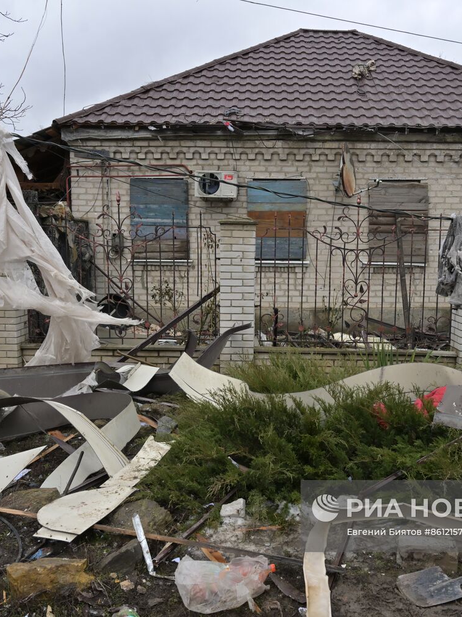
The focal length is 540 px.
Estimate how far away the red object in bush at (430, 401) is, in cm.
381.7
